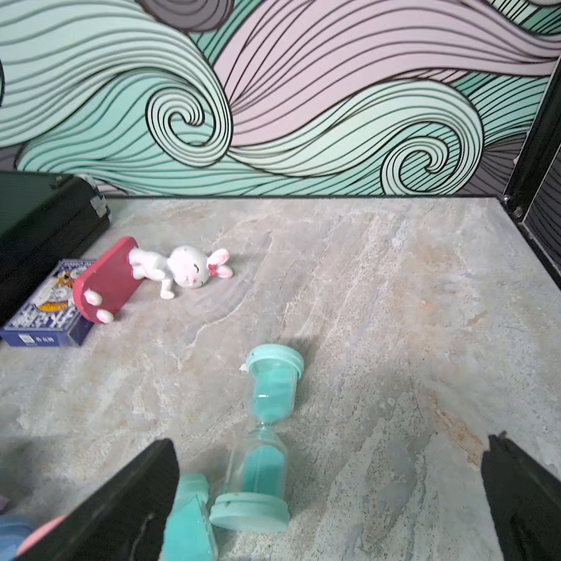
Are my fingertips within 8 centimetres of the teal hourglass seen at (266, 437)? nope
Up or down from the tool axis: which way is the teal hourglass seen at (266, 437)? down
